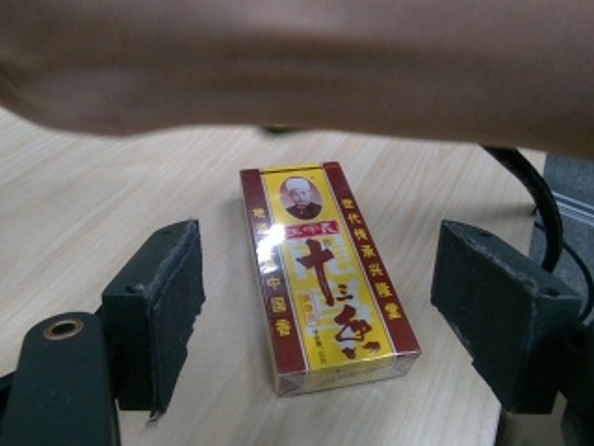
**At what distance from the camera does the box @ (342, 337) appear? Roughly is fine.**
16 cm

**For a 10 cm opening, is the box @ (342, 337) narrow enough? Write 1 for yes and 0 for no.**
1

